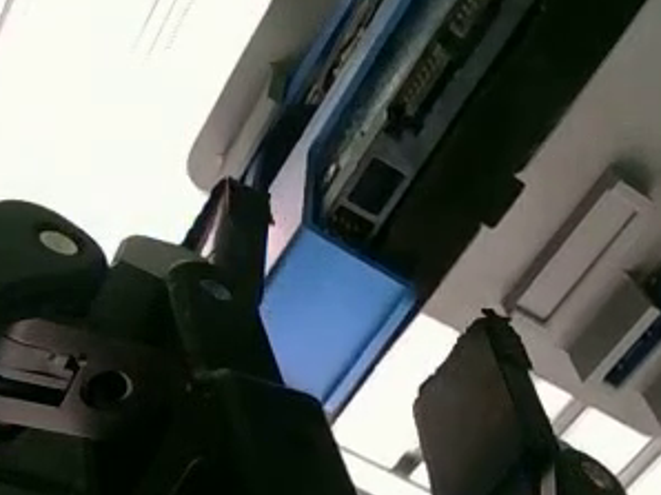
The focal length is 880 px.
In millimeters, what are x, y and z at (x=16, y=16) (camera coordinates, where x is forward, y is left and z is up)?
(278, 97, 71)

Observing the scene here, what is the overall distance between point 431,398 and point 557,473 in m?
0.040

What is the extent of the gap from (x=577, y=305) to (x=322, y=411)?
22.9cm

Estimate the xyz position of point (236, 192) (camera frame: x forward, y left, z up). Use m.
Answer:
(0.149, 0.016, 0.009)

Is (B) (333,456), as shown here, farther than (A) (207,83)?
No

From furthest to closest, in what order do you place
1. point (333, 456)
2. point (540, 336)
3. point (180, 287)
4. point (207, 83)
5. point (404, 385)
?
point (404, 385), point (540, 336), point (207, 83), point (180, 287), point (333, 456)

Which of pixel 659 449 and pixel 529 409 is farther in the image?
pixel 659 449

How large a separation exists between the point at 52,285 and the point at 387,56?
0.078m

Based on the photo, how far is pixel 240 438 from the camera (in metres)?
0.082

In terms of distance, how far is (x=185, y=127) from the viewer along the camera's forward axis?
29.2 cm

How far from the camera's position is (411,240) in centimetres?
14.0

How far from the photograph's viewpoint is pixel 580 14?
127mm

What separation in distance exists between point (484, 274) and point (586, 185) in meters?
0.044

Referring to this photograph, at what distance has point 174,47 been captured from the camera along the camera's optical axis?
282mm

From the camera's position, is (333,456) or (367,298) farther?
(367,298)

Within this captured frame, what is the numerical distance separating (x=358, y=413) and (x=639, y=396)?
105 mm

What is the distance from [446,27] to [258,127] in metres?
0.145

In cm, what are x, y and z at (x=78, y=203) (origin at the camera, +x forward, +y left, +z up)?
(30.2, 8.6, 1.5)

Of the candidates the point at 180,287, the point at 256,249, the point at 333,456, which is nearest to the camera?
the point at 333,456

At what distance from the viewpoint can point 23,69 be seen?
284 millimetres

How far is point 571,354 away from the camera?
0.310 meters

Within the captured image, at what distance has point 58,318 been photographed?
0.322 ft

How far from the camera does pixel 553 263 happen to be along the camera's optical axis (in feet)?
0.967
